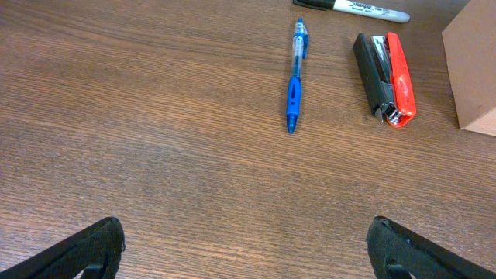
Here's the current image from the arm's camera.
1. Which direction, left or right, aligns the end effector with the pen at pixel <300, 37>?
Right, as far as I can tell.
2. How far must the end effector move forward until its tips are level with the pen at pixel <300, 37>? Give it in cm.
20.6 centimetres in the pointing direction.
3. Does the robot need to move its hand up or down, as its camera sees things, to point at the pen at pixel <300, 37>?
Move up in the image.
